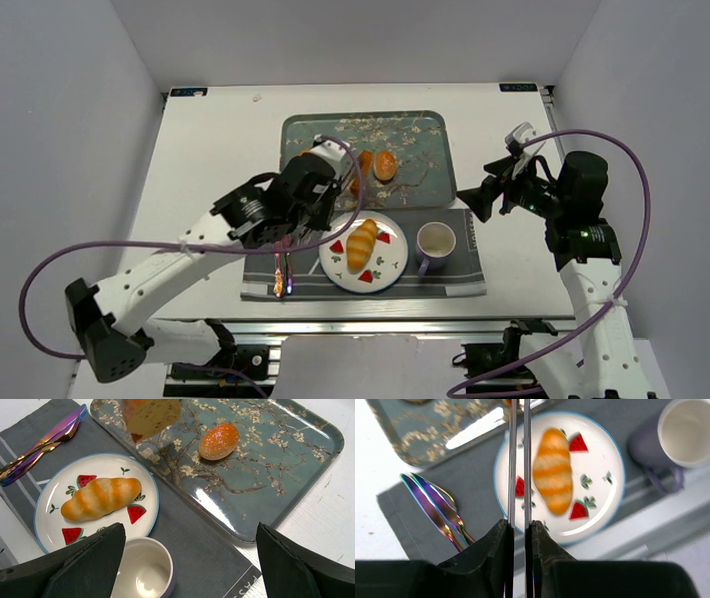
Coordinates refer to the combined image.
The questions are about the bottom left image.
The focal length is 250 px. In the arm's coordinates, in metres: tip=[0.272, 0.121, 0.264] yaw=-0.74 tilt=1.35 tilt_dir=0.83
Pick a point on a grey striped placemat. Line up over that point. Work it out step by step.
Grey striped placemat: pixel (201, 561)
Where the gripper would land: (195, 586)
Gap right in the image ≈ 0.007 m
Gap up in the image ≈ 0.036 m
Image right, in the arm's axes = (cos(yaw), sin(yaw)) = (cos(-0.74), sin(-0.74)) = (0.738, -0.674)
Image up, in the arm's axes = (-sin(yaw), cos(yaw)) = (0.674, 0.738)
Move = gap right · image right + gap up · image up = 0.007 · (0.738, -0.674) + 0.036 · (0.674, 0.738) = (0.029, 0.022) m
Goal = tip + move = (0.272, 0.121) + (0.029, 0.022) = (0.301, 0.143) m
Length of the move = √(0.029² + 0.022²) = 0.036 m
Lined up before moving (within 0.02 m)? 0.036 ≥ 0.02, so no
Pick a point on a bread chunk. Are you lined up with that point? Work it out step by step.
Bread chunk: pixel (150, 407)
Where the gripper would land: (195, 586)
Gap right in the image ≈ -0.063 m
Gap up in the image ≈ 0.213 m
Image right, in the arm's axes = (cos(yaw), sin(yaw)) = (cos(-0.74), sin(-0.74)) = (0.738, -0.674)
Image up, in the arm's axes = (-sin(yaw), cos(yaw)) = (0.674, 0.738)
Move = gap right · image right + gap up · image up = -0.063 · (0.738, -0.674) + 0.213 · (0.674, 0.738) = (0.097, 0.200) m
Goal = tip + move = (0.272, 0.121) + (0.097, 0.200) = (0.369, 0.321) m
Length of the move = √(0.097² + 0.200²) = 0.222 m
Lined up (within 0.02 m)? 0.222 ≥ 0.02, so no
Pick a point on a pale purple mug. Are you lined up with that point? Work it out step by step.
Pale purple mug: pixel (143, 573)
Where the gripper would land: (195, 586)
Gap right in the image ≈ -0.080 m
Gap up in the image ≈ 0.016 m
Image right, in the arm's axes = (cos(yaw), sin(yaw)) = (cos(-0.74), sin(-0.74)) = (0.738, -0.674)
Image up, in the arm's axes = (-sin(yaw), cos(yaw)) = (0.674, 0.738)
Move = gap right · image right + gap up · image up = -0.080 · (0.738, -0.674) + 0.016 · (0.674, 0.738) = (-0.048, 0.066) m
Goal = tip + move = (0.272, 0.121) + (-0.048, 0.066) = (0.224, 0.187) m
Length of the move = √((-0.048)² + 0.066²) = 0.082 m
Lined up (within 0.02 m)? 0.082 ≥ 0.02, so no
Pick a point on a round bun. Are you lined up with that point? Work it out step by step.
Round bun: pixel (218, 441)
Where the gripper would land: (195, 586)
Gap right in the image ≈ 0.036 m
Gap up in the image ≈ 0.232 m
Image right, in the arm's axes = (cos(yaw), sin(yaw)) = (cos(-0.74), sin(-0.74)) = (0.738, -0.674)
Image up, in the arm's axes = (-sin(yaw), cos(yaw)) = (0.674, 0.738)
Move = gap right · image right + gap up · image up = 0.036 · (0.738, -0.674) + 0.232 · (0.674, 0.738) = (0.183, 0.147) m
Goal = tip + move = (0.272, 0.121) + (0.183, 0.147) = (0.455, 0.268) m
Length of the move = √(0.183² + 0.147²) = 0.235 m
Lined up (within 0.02 m)? 0.235 ≥ 0.02, so no
